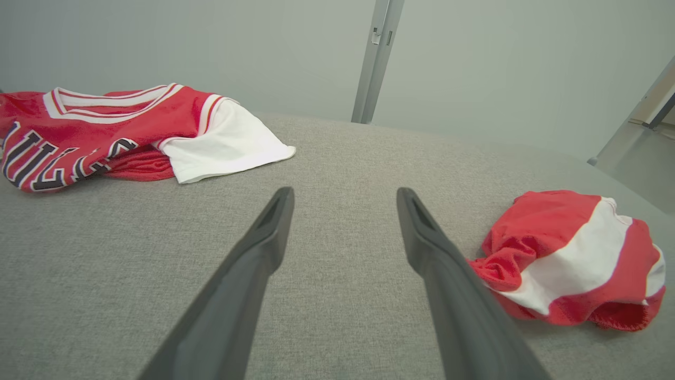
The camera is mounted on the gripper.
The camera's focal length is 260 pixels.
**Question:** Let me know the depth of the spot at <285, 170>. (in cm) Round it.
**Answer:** 29

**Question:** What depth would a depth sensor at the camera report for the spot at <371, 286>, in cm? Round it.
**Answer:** 20

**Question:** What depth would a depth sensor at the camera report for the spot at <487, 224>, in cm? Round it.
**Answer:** 28

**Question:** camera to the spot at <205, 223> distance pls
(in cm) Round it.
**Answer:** 22

